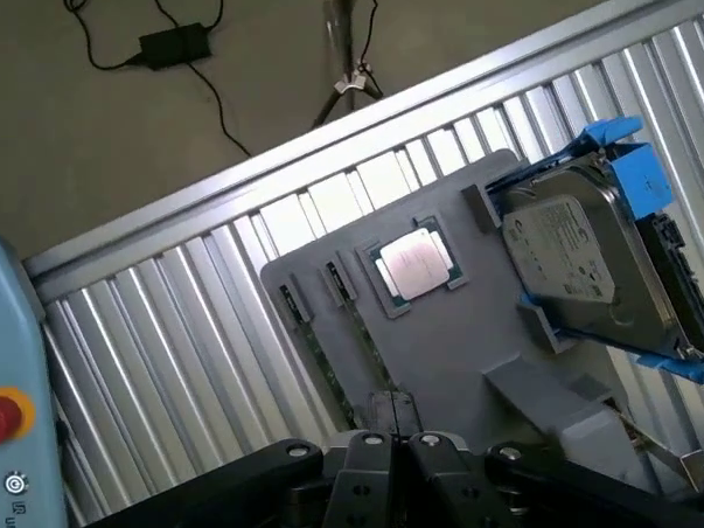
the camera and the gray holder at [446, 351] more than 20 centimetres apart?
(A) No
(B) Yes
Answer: (B)
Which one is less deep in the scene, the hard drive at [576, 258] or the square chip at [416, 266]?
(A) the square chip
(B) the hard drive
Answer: (B)
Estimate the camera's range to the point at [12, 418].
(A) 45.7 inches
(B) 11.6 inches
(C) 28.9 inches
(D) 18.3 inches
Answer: (B)
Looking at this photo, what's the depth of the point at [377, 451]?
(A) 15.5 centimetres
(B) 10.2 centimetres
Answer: (B)
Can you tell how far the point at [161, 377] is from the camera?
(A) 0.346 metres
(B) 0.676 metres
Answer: (A)
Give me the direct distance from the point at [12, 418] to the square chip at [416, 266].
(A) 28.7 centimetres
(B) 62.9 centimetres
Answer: (A)
